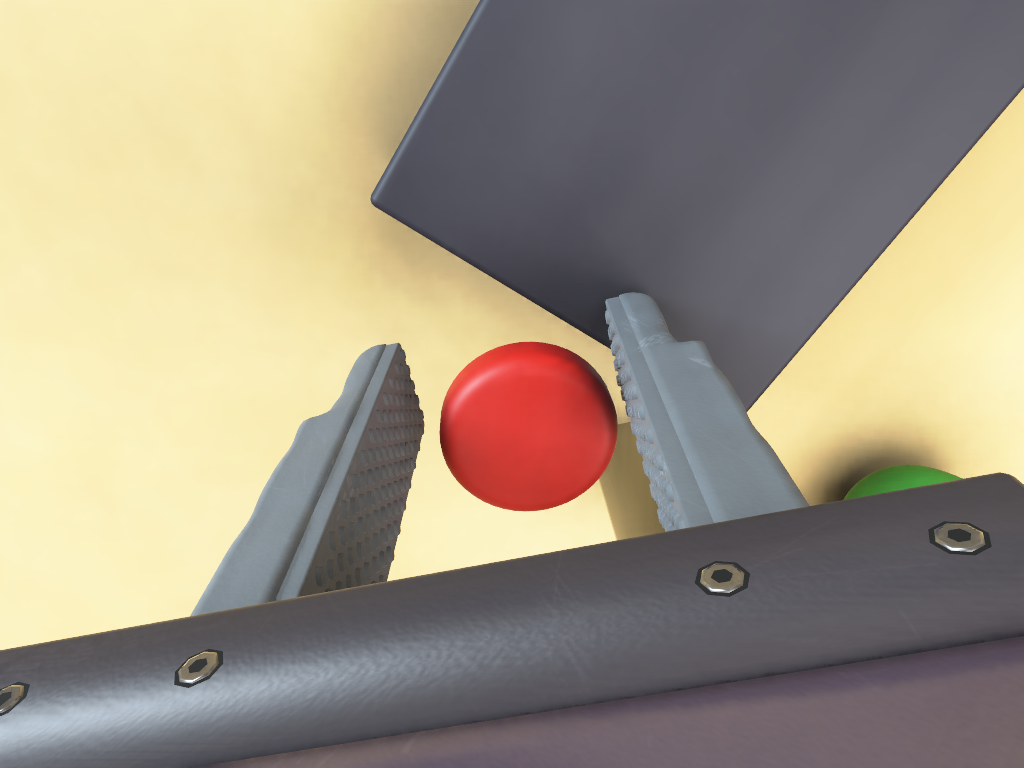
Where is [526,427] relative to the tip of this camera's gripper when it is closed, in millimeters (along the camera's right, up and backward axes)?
(3, -14, 25)

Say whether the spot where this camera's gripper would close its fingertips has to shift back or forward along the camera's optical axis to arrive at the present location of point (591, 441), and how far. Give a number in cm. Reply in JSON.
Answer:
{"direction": "back", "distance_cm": 2.3}

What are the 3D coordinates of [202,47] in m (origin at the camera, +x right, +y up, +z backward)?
(-0.082, 0.089, -0.196)

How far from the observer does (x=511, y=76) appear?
156 millimetres

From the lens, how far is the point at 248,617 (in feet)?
0.25

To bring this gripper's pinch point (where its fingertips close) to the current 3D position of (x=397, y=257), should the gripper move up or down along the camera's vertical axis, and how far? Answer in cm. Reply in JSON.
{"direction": "up", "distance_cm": 3.3}

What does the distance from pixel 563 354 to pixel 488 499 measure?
0.123 feet

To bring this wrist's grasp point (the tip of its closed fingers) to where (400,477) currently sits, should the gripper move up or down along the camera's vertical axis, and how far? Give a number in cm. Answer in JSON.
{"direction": "down", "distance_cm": 2.5}

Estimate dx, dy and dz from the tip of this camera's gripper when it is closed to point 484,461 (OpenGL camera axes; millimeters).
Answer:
(-6, -22, 22)

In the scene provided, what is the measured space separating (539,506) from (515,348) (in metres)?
0.04

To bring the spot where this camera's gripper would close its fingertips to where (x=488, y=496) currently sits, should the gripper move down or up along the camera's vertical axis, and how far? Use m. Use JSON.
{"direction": "down", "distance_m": 0.030}

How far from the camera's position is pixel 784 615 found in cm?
6.1

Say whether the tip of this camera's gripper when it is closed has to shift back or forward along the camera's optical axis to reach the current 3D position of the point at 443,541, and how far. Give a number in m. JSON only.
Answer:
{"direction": "forward", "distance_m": 0.082}

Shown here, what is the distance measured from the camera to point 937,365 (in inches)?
9.74

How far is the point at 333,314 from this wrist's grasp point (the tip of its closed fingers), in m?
0.07

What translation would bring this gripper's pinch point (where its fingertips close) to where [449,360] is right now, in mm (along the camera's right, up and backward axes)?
(-20, 3, -52)

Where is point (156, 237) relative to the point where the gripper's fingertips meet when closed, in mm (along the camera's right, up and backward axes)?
(-104, 38, -30)

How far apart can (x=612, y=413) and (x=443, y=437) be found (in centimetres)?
3.7

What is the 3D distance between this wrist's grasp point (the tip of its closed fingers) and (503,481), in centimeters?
3.3

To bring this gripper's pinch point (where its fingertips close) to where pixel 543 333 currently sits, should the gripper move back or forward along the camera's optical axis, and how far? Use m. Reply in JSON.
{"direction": "forward", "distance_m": 0.049}
